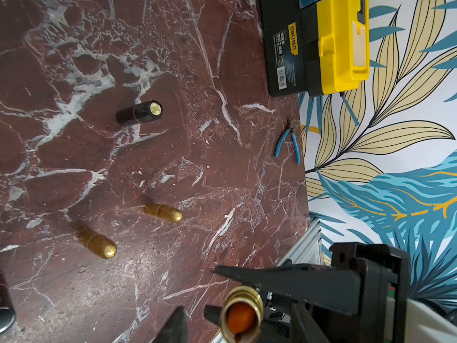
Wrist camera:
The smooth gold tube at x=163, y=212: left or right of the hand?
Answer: Left
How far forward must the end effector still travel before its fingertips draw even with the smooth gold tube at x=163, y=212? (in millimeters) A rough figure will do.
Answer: Roughly 183 mm
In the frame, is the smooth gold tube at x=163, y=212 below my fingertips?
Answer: No
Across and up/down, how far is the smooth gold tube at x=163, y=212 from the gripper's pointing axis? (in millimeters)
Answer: Left by 96 mm, then down by 72 mm
